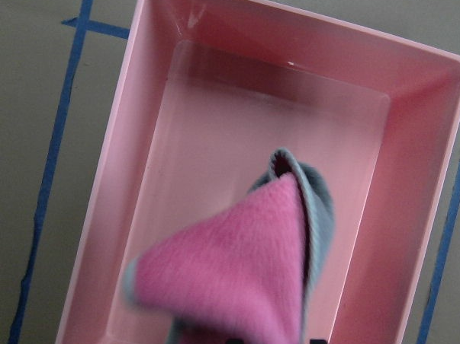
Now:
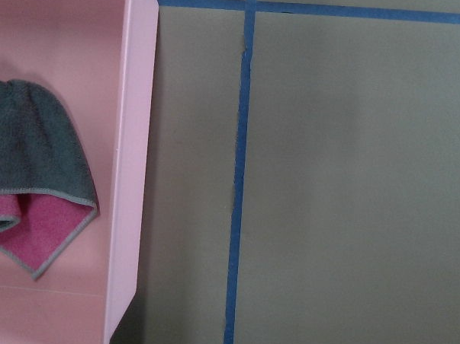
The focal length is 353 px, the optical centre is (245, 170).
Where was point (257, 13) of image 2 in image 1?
out of view
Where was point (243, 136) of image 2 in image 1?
[447, 239]
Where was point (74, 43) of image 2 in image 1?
[304, 124]
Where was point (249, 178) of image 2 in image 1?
[445, 279]
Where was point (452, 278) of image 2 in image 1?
out of view
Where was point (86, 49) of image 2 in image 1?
[314, 132]
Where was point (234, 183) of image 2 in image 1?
[431, 282]
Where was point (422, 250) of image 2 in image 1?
out of view
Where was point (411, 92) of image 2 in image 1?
out of view
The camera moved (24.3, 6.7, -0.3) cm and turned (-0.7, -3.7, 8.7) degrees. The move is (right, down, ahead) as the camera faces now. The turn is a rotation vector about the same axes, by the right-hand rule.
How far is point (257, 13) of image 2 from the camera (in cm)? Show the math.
In image 1: out of view, so can't triangulate
Estimated depth: about 34.9 cm
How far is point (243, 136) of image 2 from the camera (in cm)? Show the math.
In image 1: (447, 239)
Lens distortion: small
Without the rotation = (447, 239) rotated by (0.7, 3.7, -8.7) degrees = (486, 203)
Parallax in x = 486 - 243 = 243 px
Pixels from centre = 486 - 245 = 241 px
Depth = (focal length * move right - pixels from centre * move ahead) / parallax = (353 * 24.3 - 241 * (-0.3)) / 243 = (8577.9 - (-72.3)) / 243 = 8650.2 / 243 = 35.6 cm
